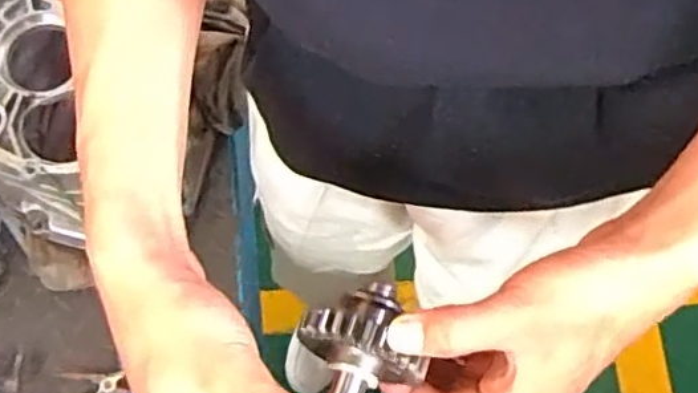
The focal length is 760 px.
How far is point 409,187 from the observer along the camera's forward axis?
1.690 ft

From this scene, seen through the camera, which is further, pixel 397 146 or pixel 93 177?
pixel 397 146

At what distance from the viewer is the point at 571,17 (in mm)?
355

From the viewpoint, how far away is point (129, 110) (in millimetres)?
354

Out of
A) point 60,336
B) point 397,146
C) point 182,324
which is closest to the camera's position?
point 182,324

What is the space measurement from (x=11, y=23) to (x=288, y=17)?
353 millimetres

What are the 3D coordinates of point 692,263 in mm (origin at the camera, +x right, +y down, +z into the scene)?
(144, 29, 330)

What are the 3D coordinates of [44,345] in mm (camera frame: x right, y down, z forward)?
(-284, 139, 680)

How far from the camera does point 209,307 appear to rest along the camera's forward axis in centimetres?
32.7

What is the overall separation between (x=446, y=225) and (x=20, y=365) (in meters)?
0.40

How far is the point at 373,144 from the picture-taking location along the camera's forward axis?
0.48 metres

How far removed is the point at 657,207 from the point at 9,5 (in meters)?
0.51

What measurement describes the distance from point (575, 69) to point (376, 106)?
0.360 feet

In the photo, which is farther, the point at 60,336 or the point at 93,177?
the point at 60,336

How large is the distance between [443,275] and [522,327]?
13.58 inches

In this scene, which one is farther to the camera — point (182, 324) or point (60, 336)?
point (60, 336)

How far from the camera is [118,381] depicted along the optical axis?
2.175ft

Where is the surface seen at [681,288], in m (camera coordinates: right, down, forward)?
(0.140, 0.039, 0.332)

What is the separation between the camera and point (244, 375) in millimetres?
311

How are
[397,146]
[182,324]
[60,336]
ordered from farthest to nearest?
[60,336], [397,146], [182,324]

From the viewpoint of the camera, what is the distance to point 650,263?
0.33 meters

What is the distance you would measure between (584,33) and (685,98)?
0.394ft

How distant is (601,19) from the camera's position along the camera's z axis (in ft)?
1.16
